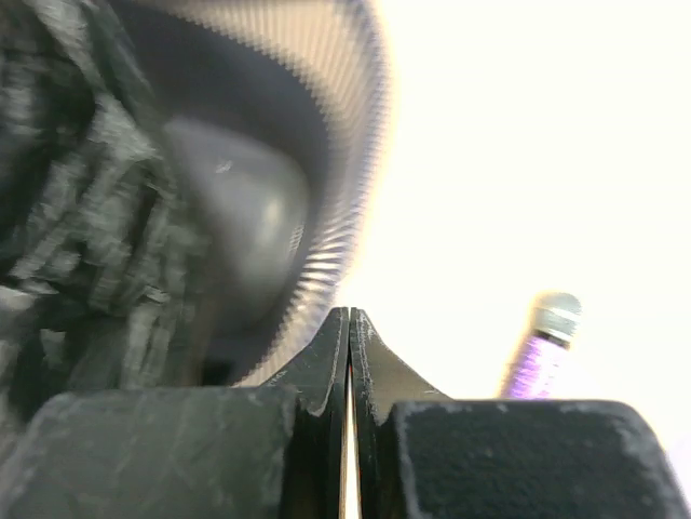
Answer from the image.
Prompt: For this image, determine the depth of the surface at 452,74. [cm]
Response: 48.8 centimeters

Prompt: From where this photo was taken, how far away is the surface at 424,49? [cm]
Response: 48.4 centimeters

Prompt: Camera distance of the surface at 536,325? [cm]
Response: 47.9 centimeters

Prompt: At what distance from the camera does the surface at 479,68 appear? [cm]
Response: 49.4 centimeters

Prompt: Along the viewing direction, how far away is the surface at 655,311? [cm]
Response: 52.4 centimeters

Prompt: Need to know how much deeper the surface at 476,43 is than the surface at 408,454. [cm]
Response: 46.2 centimeters

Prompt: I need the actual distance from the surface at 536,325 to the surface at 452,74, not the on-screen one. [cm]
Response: 30.4 centimeters

